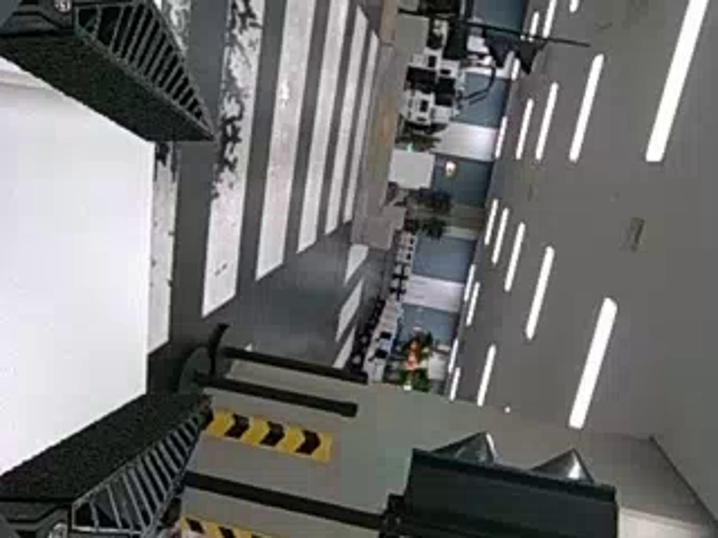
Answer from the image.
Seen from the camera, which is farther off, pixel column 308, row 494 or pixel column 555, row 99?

pixel column 555, row 99

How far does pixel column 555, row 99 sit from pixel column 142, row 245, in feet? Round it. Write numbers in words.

twenty-eight feet

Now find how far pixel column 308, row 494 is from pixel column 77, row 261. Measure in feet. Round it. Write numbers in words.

eight feet

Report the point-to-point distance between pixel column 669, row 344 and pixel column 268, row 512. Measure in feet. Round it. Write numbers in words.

nine feet

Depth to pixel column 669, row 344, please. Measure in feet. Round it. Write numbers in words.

ten feet

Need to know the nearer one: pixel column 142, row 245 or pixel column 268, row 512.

pixel column 142, row 245

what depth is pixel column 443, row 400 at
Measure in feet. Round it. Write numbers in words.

ten feet

